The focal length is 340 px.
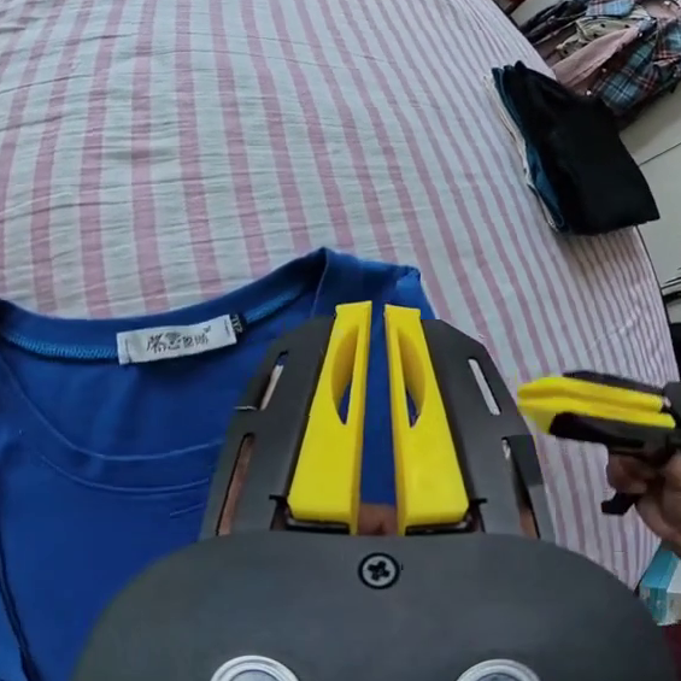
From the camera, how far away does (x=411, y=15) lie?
2.468ft

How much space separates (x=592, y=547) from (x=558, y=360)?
0.529m

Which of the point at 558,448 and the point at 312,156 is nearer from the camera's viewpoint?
the point at 312,156

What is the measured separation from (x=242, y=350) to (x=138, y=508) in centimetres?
23.5

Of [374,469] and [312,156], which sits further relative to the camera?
[312,156]

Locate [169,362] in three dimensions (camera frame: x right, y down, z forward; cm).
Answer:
(-20.4, 2.9, 37.8)

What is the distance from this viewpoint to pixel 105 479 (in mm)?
326

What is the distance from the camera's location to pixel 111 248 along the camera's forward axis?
369 mm

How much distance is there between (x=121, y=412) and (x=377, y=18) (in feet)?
3.570

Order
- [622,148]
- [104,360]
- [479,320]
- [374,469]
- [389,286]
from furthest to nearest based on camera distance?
[622,148]
[479,320]
[389,286]
[374,469]
[104,360]

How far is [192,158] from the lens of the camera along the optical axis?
0.430 metres

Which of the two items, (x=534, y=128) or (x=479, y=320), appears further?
(x=534, y=128)

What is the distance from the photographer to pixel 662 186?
5.350ft

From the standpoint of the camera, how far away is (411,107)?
64.8 cm

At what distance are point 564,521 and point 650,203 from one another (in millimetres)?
1135

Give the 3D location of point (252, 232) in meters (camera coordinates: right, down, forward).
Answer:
(-0.127, -0.152, 0.459)

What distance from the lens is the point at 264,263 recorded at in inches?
18.08

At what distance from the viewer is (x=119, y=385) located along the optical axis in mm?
352

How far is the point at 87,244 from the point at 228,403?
0.274 metres

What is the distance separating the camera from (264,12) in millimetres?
520

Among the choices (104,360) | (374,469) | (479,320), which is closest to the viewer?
(104,360)

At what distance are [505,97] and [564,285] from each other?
1.987ft

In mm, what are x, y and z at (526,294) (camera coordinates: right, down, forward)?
(412, -96, 680)
